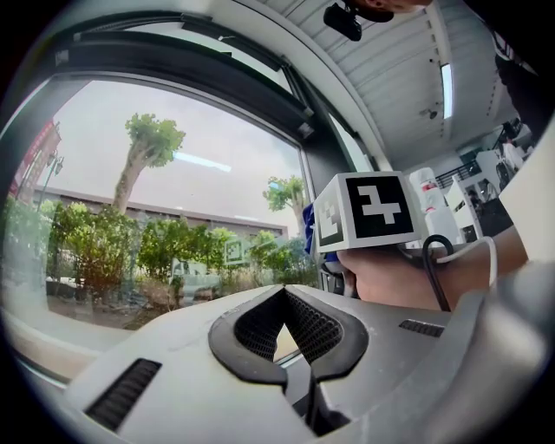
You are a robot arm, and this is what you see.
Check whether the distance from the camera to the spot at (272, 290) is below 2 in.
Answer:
No.
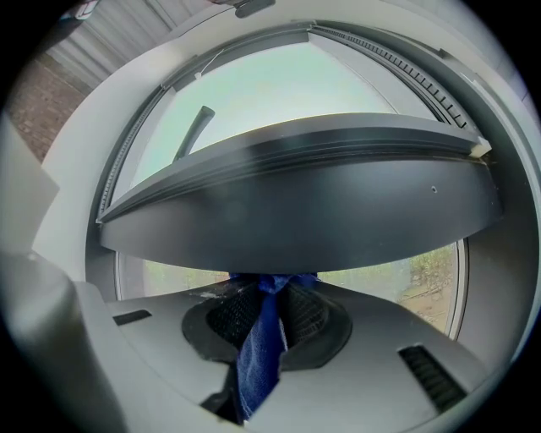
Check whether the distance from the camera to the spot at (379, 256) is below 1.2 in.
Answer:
No.
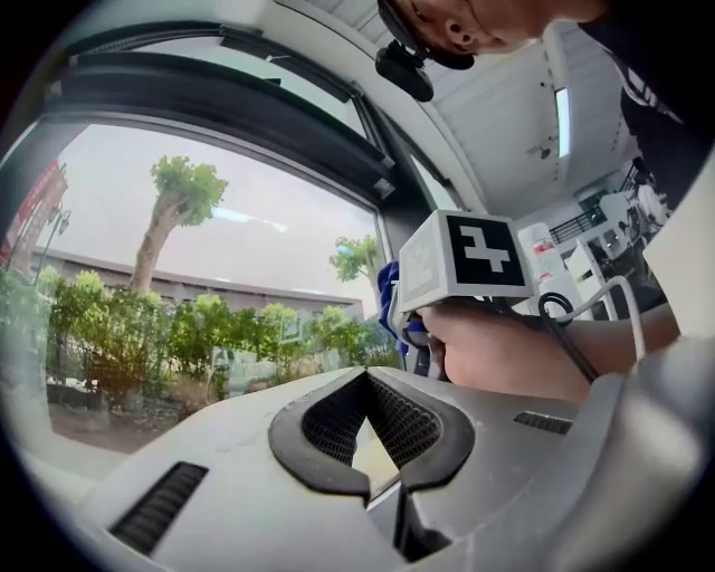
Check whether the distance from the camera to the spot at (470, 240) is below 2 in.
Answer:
No.
